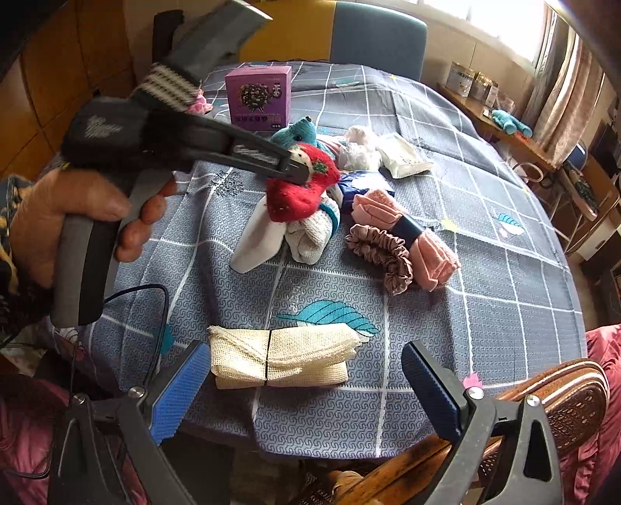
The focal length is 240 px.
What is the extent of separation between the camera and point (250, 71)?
27.4 centimetres

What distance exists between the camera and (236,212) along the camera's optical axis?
0.260 metres

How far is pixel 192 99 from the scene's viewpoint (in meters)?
0.078

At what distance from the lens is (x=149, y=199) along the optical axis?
0.108 m

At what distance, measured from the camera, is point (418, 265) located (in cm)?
20.1

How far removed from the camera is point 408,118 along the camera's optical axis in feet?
1.337

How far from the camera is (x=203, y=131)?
0.079 meters

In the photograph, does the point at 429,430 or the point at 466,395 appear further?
the point at 429,430

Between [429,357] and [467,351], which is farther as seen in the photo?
[467,351]

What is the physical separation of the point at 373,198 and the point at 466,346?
0.178 meters

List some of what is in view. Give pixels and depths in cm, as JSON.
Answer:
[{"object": "white sock", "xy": [256, 241], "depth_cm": 19.3}]

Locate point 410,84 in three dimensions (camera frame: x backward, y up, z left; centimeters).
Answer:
(-51.7, 57.8, -32.8)

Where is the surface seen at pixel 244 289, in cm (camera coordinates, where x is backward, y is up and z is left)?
(-21.1, -1.7, 5.5)

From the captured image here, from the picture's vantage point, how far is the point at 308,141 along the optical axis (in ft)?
0.905

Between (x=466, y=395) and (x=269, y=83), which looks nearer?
(x=466, y=395)

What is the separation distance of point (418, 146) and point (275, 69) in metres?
0.295

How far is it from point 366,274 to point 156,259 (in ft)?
0.719

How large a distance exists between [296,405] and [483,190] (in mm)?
448
